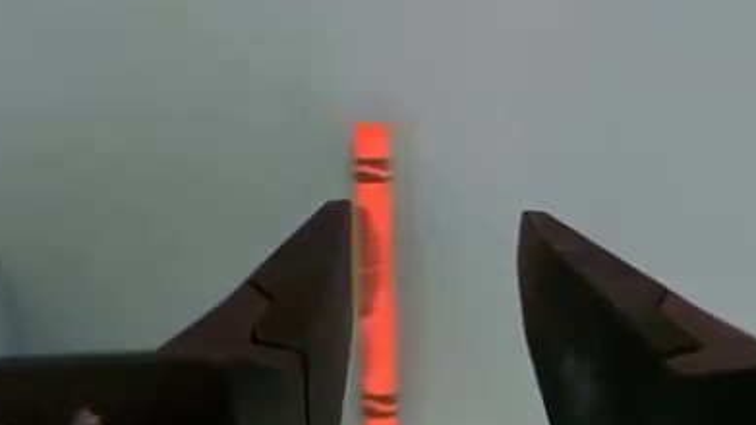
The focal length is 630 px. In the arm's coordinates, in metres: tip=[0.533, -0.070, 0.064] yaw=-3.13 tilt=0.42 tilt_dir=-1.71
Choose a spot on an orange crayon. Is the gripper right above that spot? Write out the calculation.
Orange crayon: pixel (372, 288)
Going straight down, the gripper lands at: (414, 213)
Error right in the image ≈ -0.011 m
Error up in the image ≈ -0.018 m
Image right, in the arm's axes = (cos(yaw), sin(yaw)) = (cos(-3.13), sin(-3.13)) = (-1.000, -0.012)
Image up, in the arm's axes = (-sin(yaw), cos(yaw)) = (0.012, -1.000)
Move = error right × image right + error up × image up = -0.011 × (-1.000, -0.012) + (-0.018) × (0.012, -1.000) = (0.011, 0.018) m
New position = tip + move = (0.533, -0.070) + (0.011, 0.018) = (0.544, -0.052) m
Distance to move = √(0.011² + 0.018²) = 0.021 m
Lined up (within 0.02 m)? 0.021 ≥ 0.02, so no
